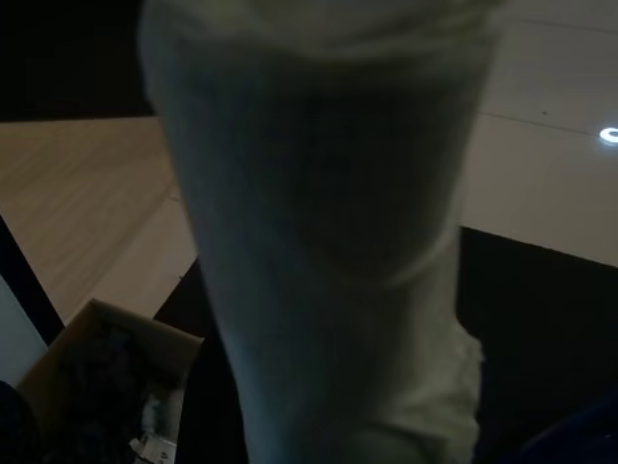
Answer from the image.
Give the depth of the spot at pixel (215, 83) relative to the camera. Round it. approx. 12 centimeters
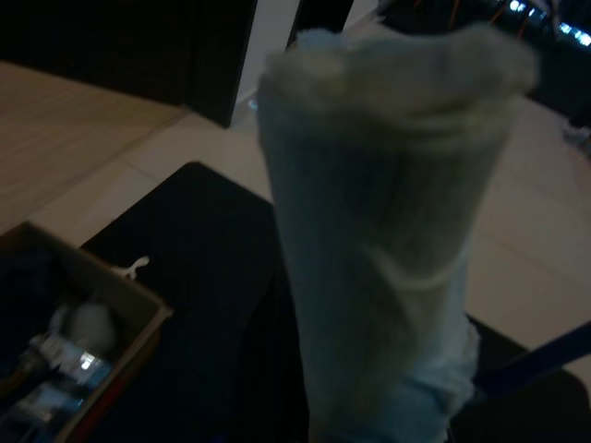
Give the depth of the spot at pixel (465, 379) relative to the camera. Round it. approx. 8 centimeters
